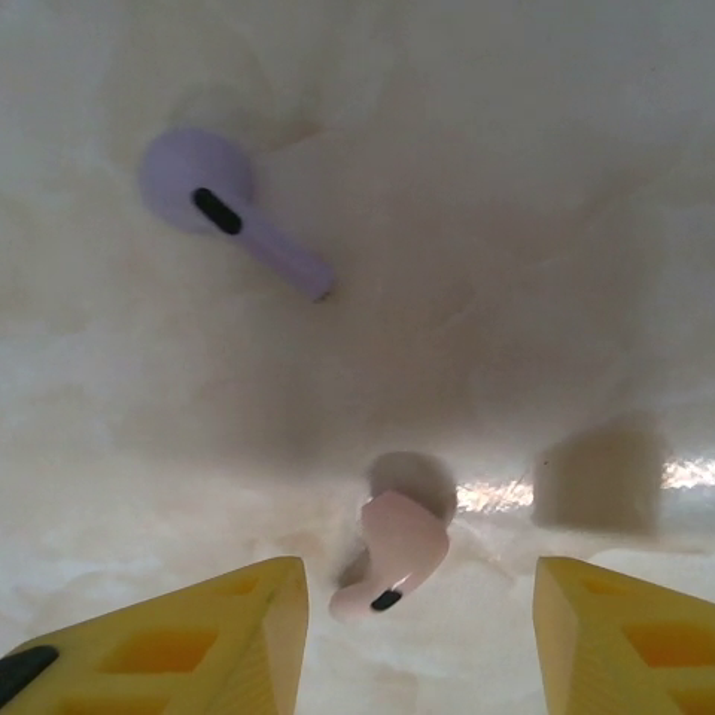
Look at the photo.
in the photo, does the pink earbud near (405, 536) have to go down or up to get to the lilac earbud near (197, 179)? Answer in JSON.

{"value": "up"}

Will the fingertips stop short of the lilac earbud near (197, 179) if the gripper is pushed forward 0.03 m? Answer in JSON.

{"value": false}

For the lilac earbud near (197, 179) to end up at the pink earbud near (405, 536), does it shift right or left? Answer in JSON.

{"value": "right"}

